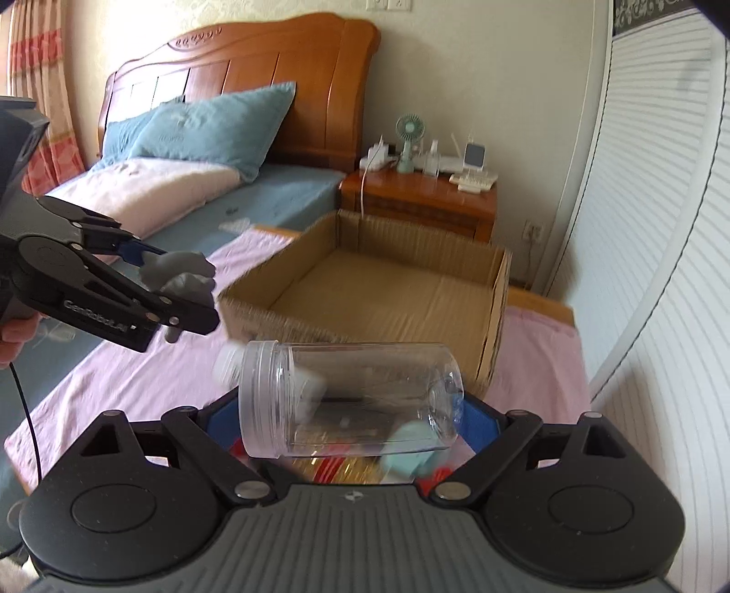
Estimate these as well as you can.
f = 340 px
Say whether point x=197, y=348 is located less than 80 cm from the camera that shot this.
yes

Say whether point x=643, y=334 is located less than 18 cm from the camera that shot this.
no

Say whether point x=369, y=110 is located less than 80 cm from the camera that shot this.
no

Say whether point x=336, y=443 is located less than 20 cm from the camera that shot this.
yes

Say whether point x=98, y=271 is located less than 9.7 cm from the camera that shot this.
no

Say whether point x=192, y=80 is located less than 290 cm from the camera that shot this.
yes

How far is point x=181, y=453 from me, looking through this camera? (Unit: cm) Reply in plain English.
Roughly 6.9 cm from the viewpoint.

